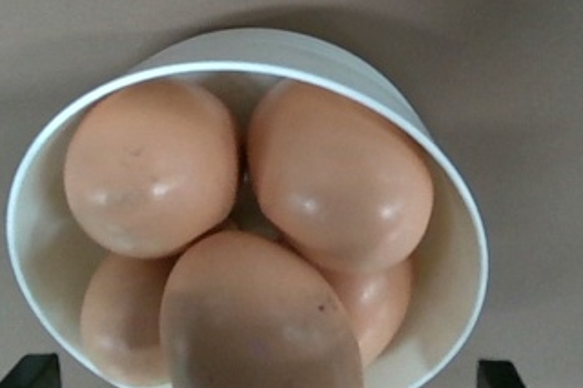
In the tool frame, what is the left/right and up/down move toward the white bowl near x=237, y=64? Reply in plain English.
To aim the arm at the white bowl near x=237, y=64, jog it 7 mm left and 72 mm up.

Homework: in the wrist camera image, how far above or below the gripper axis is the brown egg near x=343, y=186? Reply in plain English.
In tool coordinates, the vertical delta from the gripper's pointing axis to the brown egg near x=343, y=186 is 45 mm up.

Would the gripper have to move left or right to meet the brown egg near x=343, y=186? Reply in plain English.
To reach the brown egg near x=343, y=186, the hand has to go right.

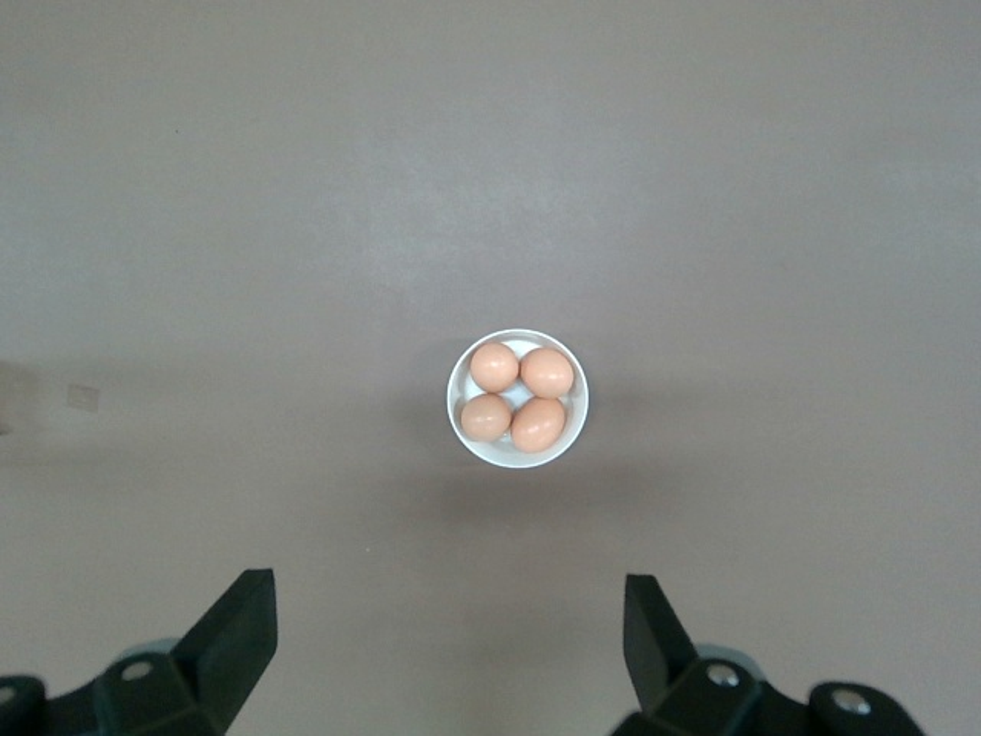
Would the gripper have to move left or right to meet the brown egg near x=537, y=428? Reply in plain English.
To reach the brown egg near x=537, y=428, the hand has to go right.

